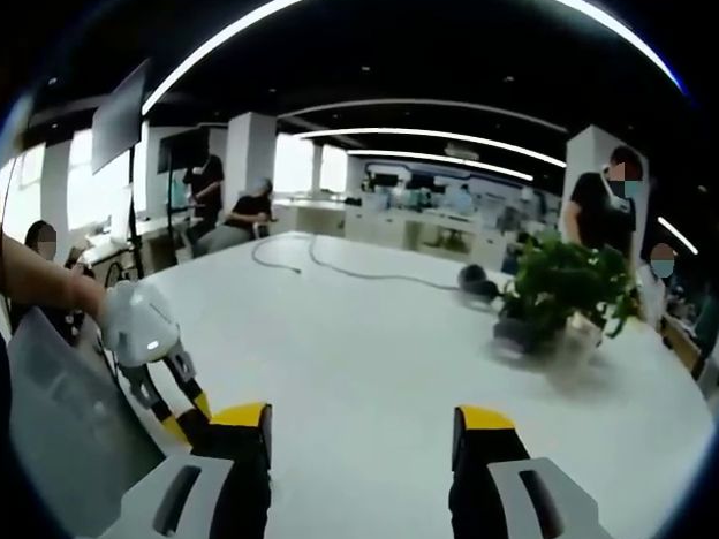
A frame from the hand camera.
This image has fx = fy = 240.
<question>With the table seen at (360, 349) as zero, what's the depth of the spot at (459, 294) in m? Leave out the unit.</question>
<answer>0.284</answer>
<question>The spot at (354, 152) — depth in m? Leave out the unit.</question>
<answer>5.257</answer>
<question>depth of the spot at (413, 101) relative to the spot at (357, 250), how much more
Answer in m. Leave out the unit.</question>
<answer>1.837</answer>
<question>Work out how far the plant seen at (561, 291) is from the camera's viewpoint. Answer in m. Leave out the unit.</question>
<answer>0.371</answer>
<question>Compute the norm of the vector from the plant seen at (561, 291) to the spot at (369, 241). Answer in m. Leave out the unit.</question>
<answer>2.576</answer>
<question>As seen in the photo, which lies farther from the camera: the spot at (437, 442) or the spot at (174, 285)?</question>
<answer>spot at (174, 285)</answer>
